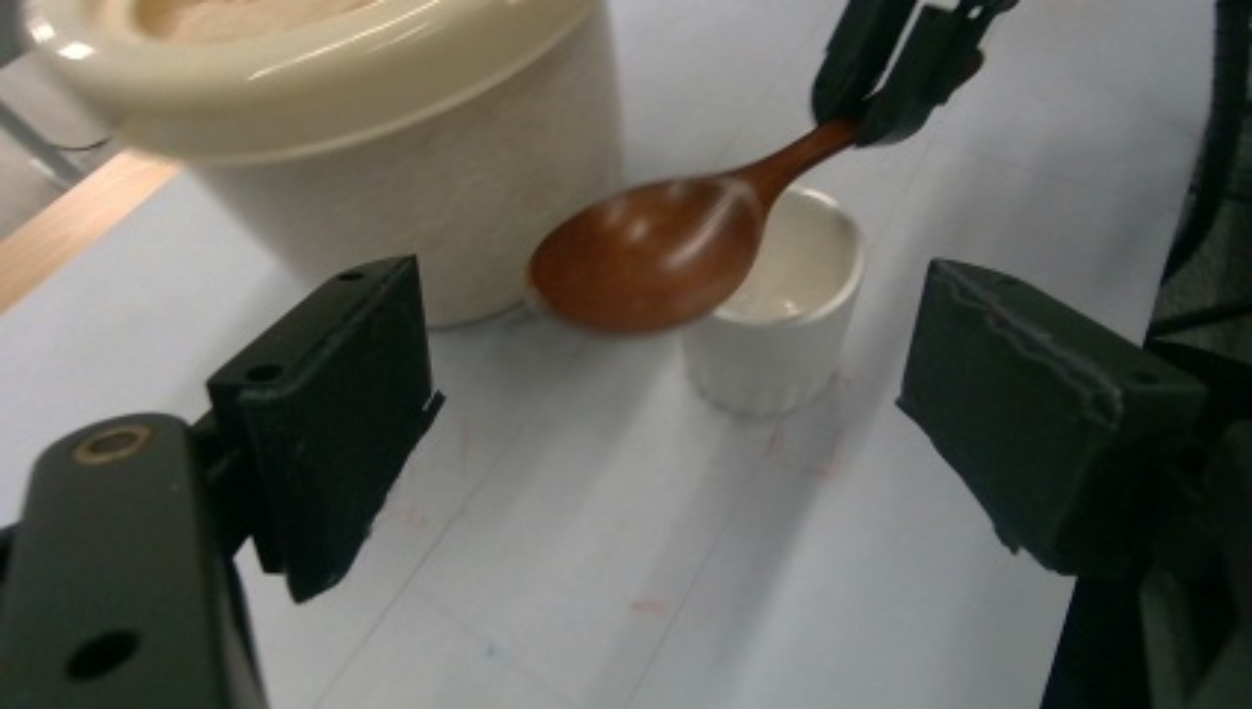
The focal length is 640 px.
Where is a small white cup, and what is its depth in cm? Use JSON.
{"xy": [763, 347], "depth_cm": 20.7}
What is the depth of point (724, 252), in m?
0.159
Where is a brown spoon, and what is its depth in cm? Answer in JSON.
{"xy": [642, 264], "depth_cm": 15.9}
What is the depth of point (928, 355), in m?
0.099
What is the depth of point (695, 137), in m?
0.344
